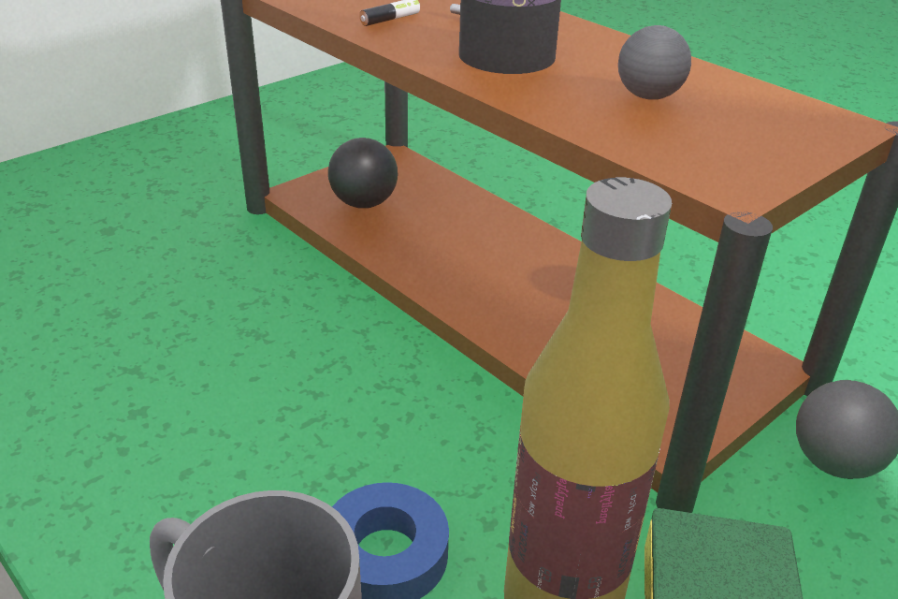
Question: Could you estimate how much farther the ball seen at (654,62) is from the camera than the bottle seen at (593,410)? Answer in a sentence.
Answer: The difference in camera distance, the ball seen at (654,62) minus the bottle seen at (593,410), is 0.131 m.

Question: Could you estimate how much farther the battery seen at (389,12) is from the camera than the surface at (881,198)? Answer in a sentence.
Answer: The difference in camera distance, the battery seen at (389,12) minus the surface at (881,198), is 0.099 m.

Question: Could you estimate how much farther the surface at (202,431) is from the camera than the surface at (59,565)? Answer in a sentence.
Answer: The difference in camera distance, the surface at (202,431) minus the surface at (59,565), is 0.080 m.

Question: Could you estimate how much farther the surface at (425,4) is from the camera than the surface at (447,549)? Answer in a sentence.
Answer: The difference in camera distance, the surface at (425,4) minus the surface at (447,549), is 0.170 m.

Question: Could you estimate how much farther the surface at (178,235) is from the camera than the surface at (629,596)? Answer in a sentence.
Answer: The difference in camera distance, the surface at (178,235) minus the surface at (629,596), is 0.266 m.

